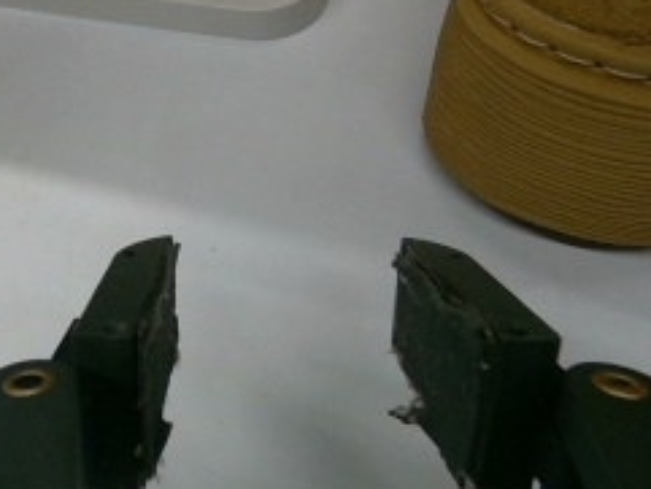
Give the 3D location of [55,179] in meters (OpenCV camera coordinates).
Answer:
(-0.084, -0.020, 0.173)

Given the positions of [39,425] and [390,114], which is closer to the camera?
[39,425]

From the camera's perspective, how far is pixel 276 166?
175mm

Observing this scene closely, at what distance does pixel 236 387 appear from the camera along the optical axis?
137mm

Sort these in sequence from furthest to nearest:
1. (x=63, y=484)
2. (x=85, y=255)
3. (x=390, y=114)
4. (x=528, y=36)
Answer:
(x=390, y=114) → (x=85, y=255) → (x=528, y=36) → (x=63, y=484)

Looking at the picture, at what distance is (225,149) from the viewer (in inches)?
7.05

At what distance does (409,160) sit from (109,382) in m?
0.125

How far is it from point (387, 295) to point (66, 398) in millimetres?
99

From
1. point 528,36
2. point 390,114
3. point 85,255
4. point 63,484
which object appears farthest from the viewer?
point 390,114

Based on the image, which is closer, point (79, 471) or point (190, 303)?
point (79, 471)

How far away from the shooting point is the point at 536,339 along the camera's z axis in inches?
2.88

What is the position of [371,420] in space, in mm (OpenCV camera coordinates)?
(10, 39, 133)

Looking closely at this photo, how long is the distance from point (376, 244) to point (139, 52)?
0.382 ft

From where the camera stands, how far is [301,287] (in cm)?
15.2

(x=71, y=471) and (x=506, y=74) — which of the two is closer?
(x=71, y=471)

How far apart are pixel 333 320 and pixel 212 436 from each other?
0.132ft

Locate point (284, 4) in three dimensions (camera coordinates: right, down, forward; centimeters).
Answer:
(-1.4, -8.2, 20.1)

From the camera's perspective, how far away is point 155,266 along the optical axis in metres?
0.086

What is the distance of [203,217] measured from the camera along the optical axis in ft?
0.540

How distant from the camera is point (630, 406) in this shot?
69mm

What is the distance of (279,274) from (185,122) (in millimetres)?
66

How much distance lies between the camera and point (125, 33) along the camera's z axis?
8.38 inches
